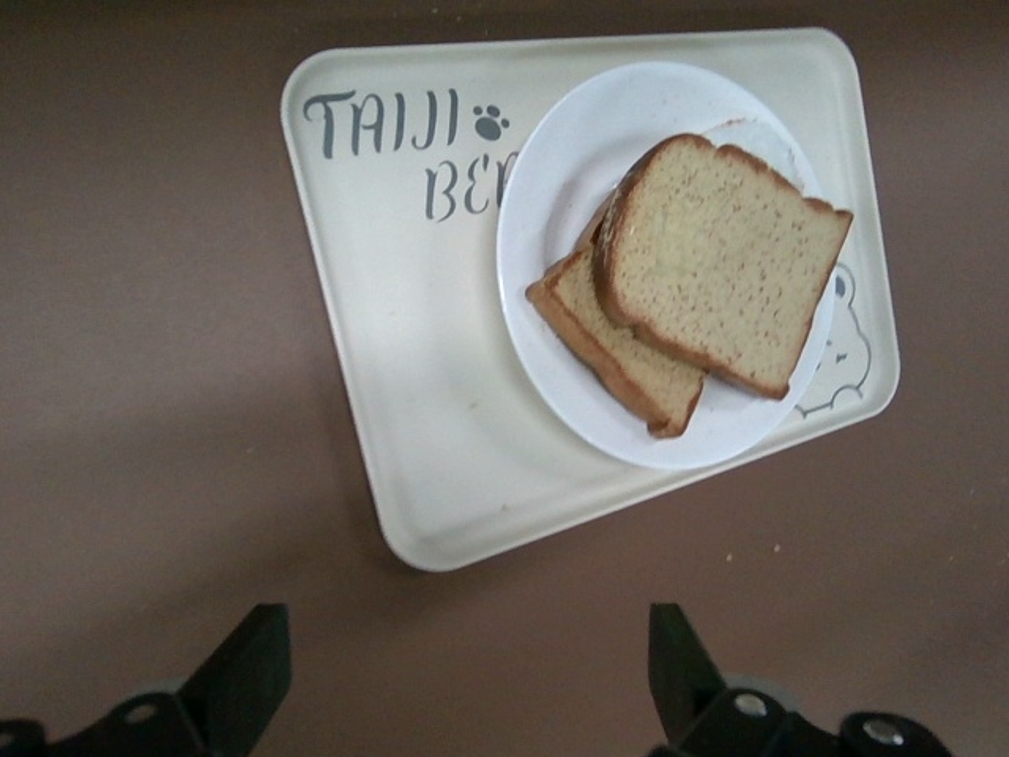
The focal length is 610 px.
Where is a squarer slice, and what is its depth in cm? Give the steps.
Pixel: (615, 338)
Edges: (566, 259), (680, 433)
Span in pixels = sqrt((680 - 566)^2 + (433 - 259)^2) = 208 px
Physical span: about 11.3 cm
Distance from the camera = focal length * physical span / span in pixels = 610 * 11.3 / 208 = 33.1 cm
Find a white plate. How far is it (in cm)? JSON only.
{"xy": [552, 205], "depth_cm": 32.9}
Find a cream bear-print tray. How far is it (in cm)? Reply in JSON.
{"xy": [424, 396], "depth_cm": 32.4}
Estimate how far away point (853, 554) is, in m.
0.441
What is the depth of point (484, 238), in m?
0.334
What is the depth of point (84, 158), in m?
0.266
